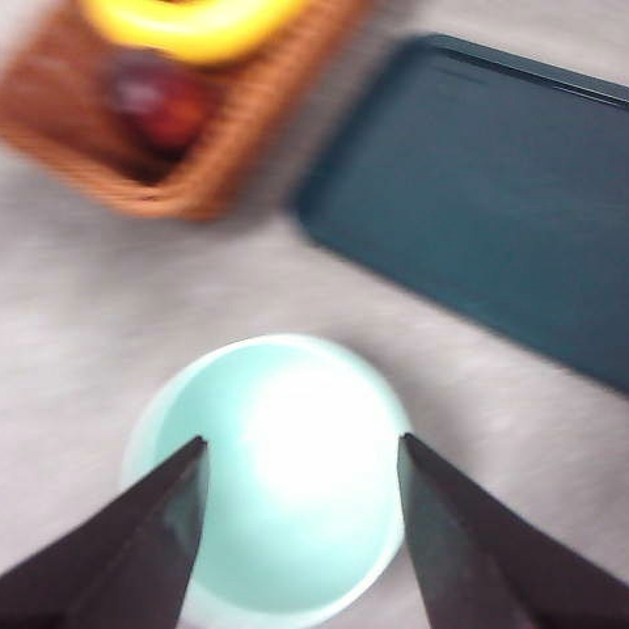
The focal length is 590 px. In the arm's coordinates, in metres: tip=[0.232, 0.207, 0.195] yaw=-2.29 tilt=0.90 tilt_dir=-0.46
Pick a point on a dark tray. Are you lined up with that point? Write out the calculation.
Dark tray: pixel (530, 193)
Where the gripper would land if lowered straight down: (414, 549)
Gap right in the picture ≈ 0.078 m
Gap up in the picture ≈ 0.177 m
Picture right, in the arm's axes = (cos(yaw), sin(yaw)) = (cos(-2.29), sin(-2.29)) = (-0.659, -0.752)
Picture up, in the arm's axes = (-sin(yaw), cos(yaw)) = (0.752, -0.659)
Move = gap right × picture right + gap up × picture up = 0.078 × (-0.659, -0.752) + 0.177 × (0.752, -0.659) = (0.082, -0.175) m
New position = tip + move = (0.232, 0.207) + (0.082, -0.175) = (0.314, 0.032) m
Distance to move = √(0.082² + (-0.175)²) = 0.193 m
Lined up (within 0.02 m)? 0.193 ≥ 0.02, so no
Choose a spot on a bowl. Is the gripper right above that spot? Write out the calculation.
Bowl: pixel (299, 419)
Where the gripper would land if lowered straight down: (414, 549)
Gap right in the picture ≈ -0.053 m
Gap up in the picture ≈ 0.063 m
Picture right, in the arm's axes = (cos(yaw), sin(yaw)) = (cos(-2.29), sin(-2.29)) = (-0.659, -0.752)
Picture up, in the arm's axes = (-sin(yaw), cos(yaw)) = (0.752, -0.659)
Move = gap right × picture right + gap up × picture up = -0.053 × (-0.659, -0.752) + 0.063 × (0.752, -0.659) = (0.082, -0.002) m
New position = tip + move = (0.232, 0.207) + (0.082, -0.002) = (0.314, 0.205) m
Distance to move = √(0.082² + (-0.002)²) = 0.082 m
Lined up (within 0.02 m)? 0.082 ≥ 0.02, so no
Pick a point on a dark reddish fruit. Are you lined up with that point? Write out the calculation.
Dark reddish fruit: pixel (163, 98)
Where the gripper would land if lowered straight down: (414, 549)
Gap right in the picture ≈ -0.111 m
Gap up in the picture ≈ 0.233 m
Picture right, in the arm's axes = (cos(yaw), sin(yaw)) = (cos(-2.29), sin(-2.29)) = (-0.659, -0.752)
Picture up, in the arm's axes = (-sin(yaw), cos(yaw)) = (0.752, -0.659)
Move = gap right × picture right + gap up × picture up = -0.111 × (-0.659, -0.752) + 0.233 × (0.752, -0.659) = (0.248, -0.070) m
New position = tip + move = (0.232, 0.207) + (0.248, -0.070) = (0.480, 0.137) m
Distance to move = √(0.248² + (-0.070)²) = 0.258 m
Lined up (within 0.02 m)? 0.258 ≥ 0.02, so no
